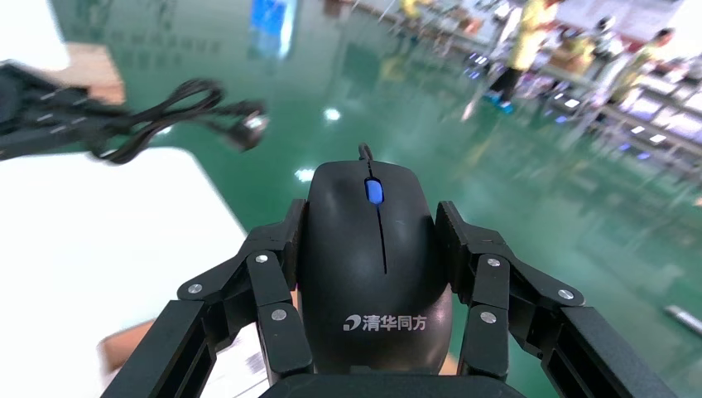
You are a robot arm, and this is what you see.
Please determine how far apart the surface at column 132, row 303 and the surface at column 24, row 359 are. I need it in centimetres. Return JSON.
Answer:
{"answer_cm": 11}
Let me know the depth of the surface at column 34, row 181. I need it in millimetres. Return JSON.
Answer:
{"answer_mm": 563}
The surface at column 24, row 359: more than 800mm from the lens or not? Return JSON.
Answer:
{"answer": false}
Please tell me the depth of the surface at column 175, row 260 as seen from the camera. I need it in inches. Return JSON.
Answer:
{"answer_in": 21}
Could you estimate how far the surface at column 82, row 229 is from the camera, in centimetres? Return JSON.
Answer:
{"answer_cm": 52}
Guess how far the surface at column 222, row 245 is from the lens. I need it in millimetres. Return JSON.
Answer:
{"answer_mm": 594}
